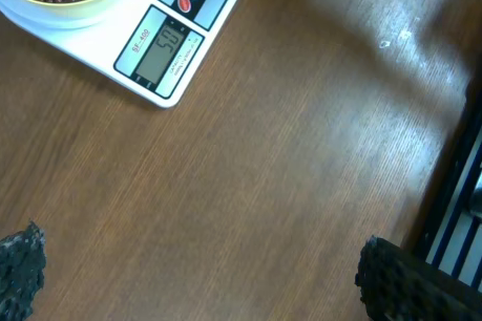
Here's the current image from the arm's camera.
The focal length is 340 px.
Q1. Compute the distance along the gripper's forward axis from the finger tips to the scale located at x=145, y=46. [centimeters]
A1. 22.9 cm

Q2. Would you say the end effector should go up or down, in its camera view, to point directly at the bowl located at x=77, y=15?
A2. up

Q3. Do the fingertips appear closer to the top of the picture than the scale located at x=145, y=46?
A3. no

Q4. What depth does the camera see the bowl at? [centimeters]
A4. 26.4 cm

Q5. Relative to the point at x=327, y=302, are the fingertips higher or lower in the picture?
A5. higher

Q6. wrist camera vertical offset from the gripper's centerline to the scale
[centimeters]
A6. 0.9 cm up

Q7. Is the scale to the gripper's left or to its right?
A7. left

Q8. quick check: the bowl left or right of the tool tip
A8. left

